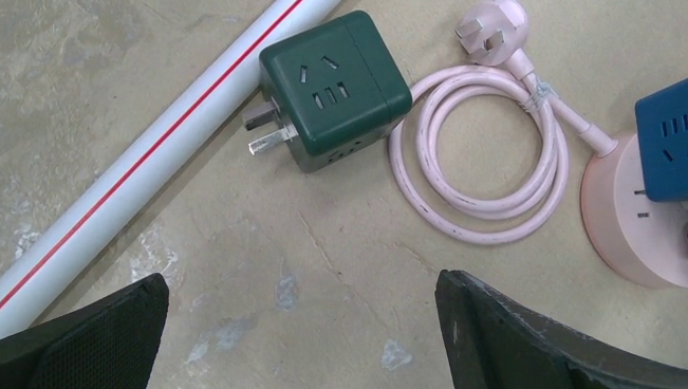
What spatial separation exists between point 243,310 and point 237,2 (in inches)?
6.99

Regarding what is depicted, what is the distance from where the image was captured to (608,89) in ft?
0.973

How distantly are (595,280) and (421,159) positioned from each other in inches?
5.20

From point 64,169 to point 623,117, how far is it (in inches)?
13.24

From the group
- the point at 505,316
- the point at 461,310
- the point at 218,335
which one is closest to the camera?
the point at 505,316

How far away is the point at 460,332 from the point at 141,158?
173 millimetres

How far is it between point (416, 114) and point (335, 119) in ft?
0.276

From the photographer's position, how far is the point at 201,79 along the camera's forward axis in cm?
23.4

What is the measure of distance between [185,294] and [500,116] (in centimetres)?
21.2

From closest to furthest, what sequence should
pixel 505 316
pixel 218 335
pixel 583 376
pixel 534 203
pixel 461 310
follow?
pixel 583 376 < pixel 505 316 < pixel 461 310 < pixel 218 335 < pixel 534 203

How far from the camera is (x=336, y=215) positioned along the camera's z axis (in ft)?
0.846

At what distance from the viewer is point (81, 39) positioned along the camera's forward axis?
0.825 ft

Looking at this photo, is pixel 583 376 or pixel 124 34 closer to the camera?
pixel 583 376

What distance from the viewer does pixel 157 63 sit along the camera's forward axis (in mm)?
255

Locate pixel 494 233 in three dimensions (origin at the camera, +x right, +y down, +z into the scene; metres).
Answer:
(0.087, 0.023, 0.266)

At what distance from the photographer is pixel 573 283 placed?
10.77 inches

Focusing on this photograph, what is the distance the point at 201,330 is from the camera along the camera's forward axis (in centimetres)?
23.8

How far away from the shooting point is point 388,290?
256 mm

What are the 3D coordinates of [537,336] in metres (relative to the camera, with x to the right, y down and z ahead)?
(0.038, 0.028, 0.090)

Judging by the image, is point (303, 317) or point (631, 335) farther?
point (631, 335)

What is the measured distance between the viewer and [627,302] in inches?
10.90

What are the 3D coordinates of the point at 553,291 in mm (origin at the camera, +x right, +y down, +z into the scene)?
(125, 58, 271)
